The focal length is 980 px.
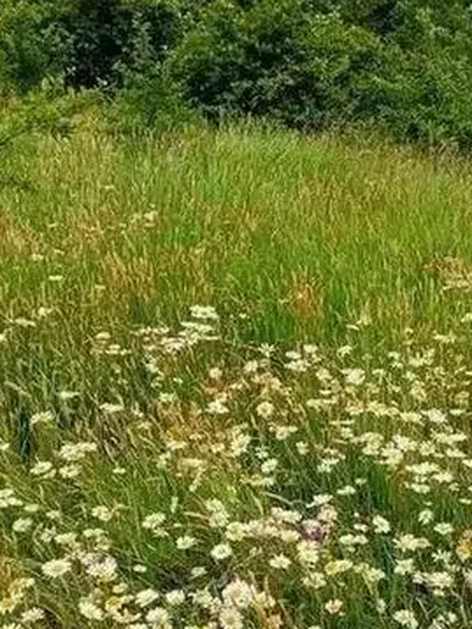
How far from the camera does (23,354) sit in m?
4.19

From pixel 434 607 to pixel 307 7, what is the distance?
13668 mm

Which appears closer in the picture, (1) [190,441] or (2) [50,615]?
(2) [50,615]

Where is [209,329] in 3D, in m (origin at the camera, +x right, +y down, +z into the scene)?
(-0.11, 0.06, 4.04)

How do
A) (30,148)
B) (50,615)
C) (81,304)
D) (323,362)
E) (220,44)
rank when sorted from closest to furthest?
(50,615) → (323,362) → (81,304) → (30,148) → (220,44)

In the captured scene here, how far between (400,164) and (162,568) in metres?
7.19

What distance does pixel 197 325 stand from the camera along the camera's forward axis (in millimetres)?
4042

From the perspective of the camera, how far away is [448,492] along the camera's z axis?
2693 mm

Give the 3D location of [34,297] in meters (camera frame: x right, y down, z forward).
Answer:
(-0.93, -0.07, 4.69)

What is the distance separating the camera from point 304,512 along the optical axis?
9.23ft

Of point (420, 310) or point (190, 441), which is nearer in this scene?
point (190, 441)

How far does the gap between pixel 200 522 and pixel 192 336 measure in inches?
51.4

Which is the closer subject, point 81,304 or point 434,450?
point 434,450

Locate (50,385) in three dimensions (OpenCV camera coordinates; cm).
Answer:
(-72, 28, 387)

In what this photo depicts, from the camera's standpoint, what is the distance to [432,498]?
273 centimetres

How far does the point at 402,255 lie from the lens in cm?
531

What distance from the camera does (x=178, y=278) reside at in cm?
483

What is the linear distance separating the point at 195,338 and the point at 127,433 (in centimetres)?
77

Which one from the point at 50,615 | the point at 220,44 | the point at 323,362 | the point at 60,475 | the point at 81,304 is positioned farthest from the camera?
the point at 220,44

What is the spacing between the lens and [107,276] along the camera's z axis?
15.6 feet

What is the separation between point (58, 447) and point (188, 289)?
144 cm

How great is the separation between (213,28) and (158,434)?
11684 millimetres

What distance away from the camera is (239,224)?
5837 mm
